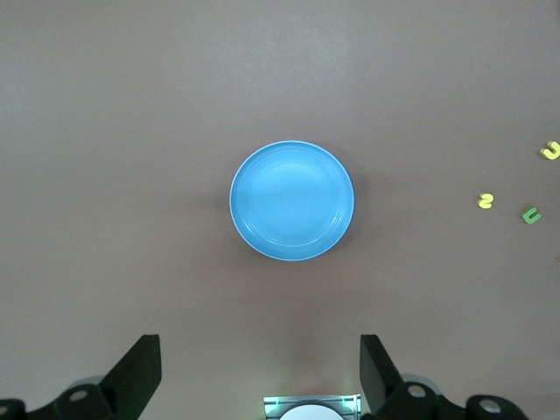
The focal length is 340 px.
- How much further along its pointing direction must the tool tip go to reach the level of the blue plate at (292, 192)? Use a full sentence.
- Counting only the direction the gripper points, the blue plate at (292, 192) is ahead of the jaw tips by 0.395 metres.
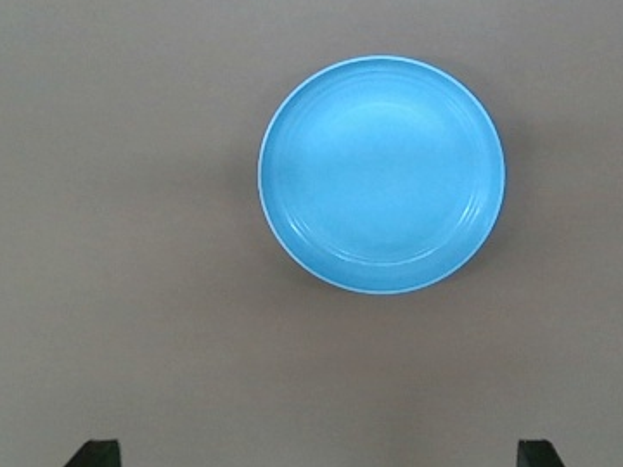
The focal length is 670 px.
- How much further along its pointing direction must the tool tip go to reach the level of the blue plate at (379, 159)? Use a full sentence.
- Counting only the direction the gripper points, the blue plate at (379, 159) is ahead of the jaw tips by 0.394 metres.
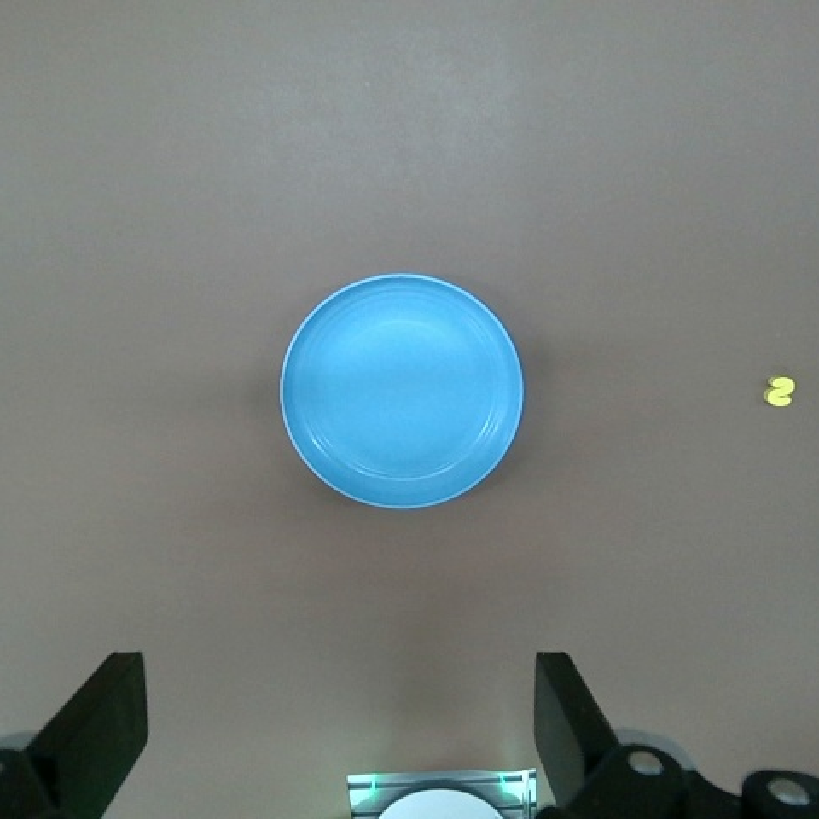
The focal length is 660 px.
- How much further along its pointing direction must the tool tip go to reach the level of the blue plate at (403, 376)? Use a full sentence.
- Counting only the direction the gripper points, the blue plate at (403, 376) is ahead of the jaw tips by 0.395 metres.
